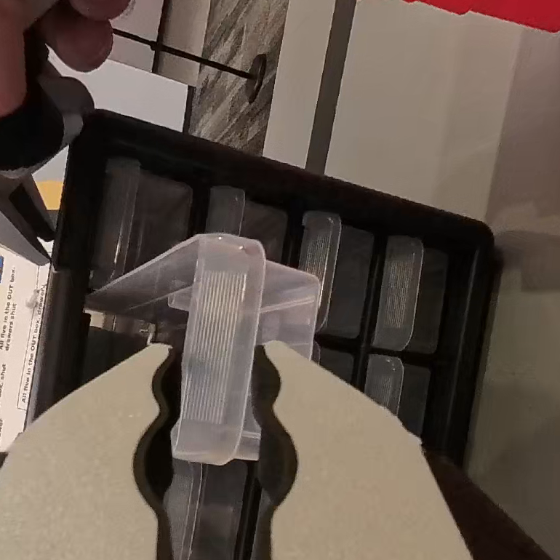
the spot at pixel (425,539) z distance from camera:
75 millimetres
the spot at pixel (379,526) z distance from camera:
77 millimetres
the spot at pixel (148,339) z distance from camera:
255 millimetres
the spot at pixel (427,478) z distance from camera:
87 millimetres
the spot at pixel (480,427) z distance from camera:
297 millimetres
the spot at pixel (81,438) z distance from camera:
90 millimetres
